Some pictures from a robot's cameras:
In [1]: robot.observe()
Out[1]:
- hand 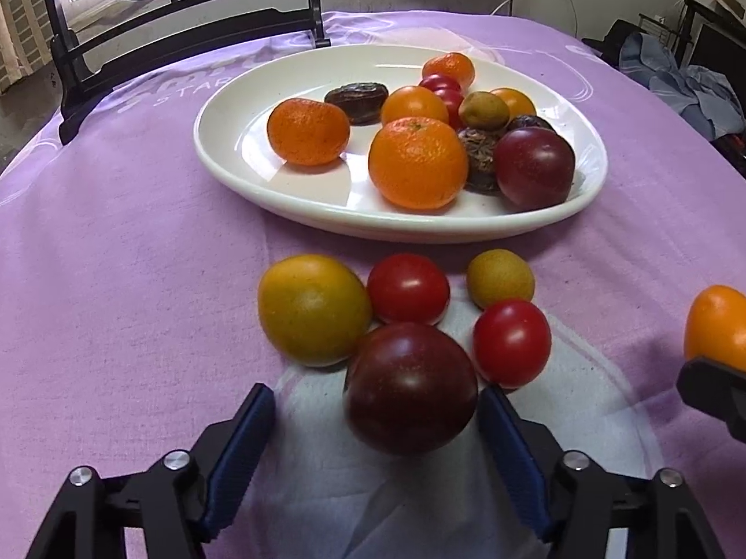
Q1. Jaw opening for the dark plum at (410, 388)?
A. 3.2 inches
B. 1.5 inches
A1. B. 1.5 inches

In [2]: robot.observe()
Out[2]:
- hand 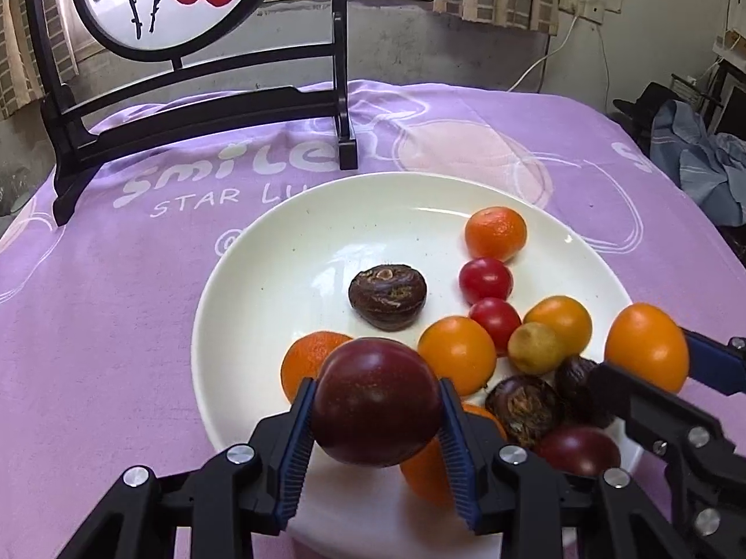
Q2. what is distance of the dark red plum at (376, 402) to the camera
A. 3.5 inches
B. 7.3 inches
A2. A. 3.5 inches

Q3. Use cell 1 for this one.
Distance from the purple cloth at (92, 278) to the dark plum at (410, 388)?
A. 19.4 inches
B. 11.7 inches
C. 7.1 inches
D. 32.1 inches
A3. C. 7.1 inches

